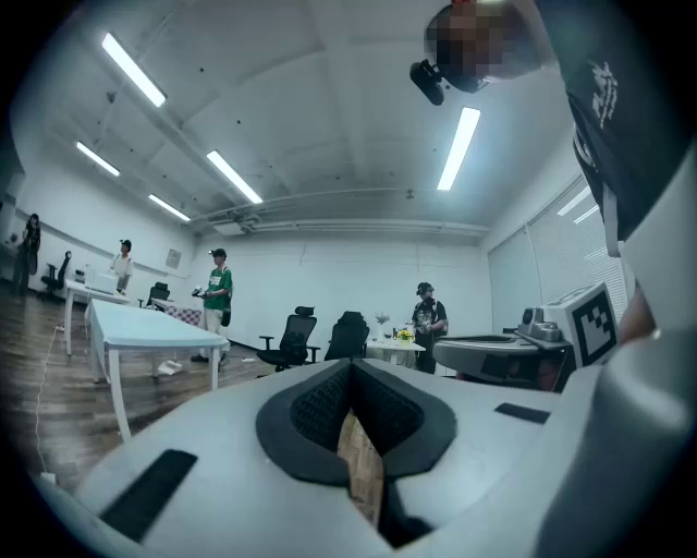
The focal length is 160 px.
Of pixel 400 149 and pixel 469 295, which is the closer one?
pixel 400 149

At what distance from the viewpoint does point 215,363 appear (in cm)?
93.8

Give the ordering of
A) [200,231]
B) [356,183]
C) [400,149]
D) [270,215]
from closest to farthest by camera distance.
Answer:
[400,149], [356,183], [270,215], [200,231]

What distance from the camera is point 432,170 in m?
2.63

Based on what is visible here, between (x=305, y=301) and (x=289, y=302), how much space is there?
38.6cm

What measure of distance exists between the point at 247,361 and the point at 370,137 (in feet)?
14.47

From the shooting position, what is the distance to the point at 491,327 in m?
2.50

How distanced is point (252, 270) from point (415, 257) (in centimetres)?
383.8

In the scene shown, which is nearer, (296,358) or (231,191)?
(296,358)

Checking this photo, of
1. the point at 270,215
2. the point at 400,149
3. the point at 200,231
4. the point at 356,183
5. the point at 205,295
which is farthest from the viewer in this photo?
the point at 200,231

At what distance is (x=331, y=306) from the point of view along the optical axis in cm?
322.1

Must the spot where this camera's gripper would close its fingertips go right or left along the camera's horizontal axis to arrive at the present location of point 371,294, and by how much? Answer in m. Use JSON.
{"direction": "right", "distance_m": 0.430}

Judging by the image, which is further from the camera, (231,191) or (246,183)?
(231,191)

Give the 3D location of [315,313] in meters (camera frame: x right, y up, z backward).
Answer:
(-0.686, -0.689, -3.245)

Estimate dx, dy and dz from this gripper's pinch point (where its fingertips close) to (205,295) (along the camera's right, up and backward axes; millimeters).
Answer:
(-2112, -190, -1840)

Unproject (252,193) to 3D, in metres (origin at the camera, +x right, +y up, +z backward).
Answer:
(-1.647, 1.460, -2.372)

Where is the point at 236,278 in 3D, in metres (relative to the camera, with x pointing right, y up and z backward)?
(-2.925, 0.022, -3.803)

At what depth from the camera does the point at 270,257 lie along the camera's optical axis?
3788 millimetres

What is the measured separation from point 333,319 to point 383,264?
1490mm

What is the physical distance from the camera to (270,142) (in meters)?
2.21

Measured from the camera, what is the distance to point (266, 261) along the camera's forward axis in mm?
3783

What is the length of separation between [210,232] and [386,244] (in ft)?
18.21

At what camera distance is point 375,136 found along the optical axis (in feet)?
7.16

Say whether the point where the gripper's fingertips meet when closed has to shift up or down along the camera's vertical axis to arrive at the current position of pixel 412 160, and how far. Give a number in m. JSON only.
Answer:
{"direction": "up", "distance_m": 2.217}

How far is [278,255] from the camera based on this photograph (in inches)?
148.24

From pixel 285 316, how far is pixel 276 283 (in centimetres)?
79.9

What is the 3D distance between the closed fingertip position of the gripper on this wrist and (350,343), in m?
2.09
